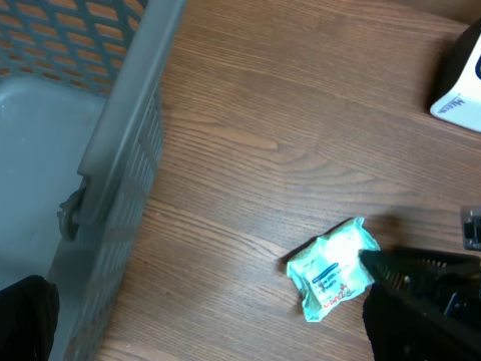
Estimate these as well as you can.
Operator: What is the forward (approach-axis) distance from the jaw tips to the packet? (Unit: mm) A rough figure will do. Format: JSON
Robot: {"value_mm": 212}
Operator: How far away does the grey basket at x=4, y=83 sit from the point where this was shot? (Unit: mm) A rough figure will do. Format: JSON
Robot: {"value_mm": 396}
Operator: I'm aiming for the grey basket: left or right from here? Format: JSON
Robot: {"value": "left"}
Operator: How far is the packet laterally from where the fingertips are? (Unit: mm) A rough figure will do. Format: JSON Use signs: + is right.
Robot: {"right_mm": 135}
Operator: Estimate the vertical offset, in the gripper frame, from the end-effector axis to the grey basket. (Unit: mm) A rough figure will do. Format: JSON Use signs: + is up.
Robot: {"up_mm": 6}
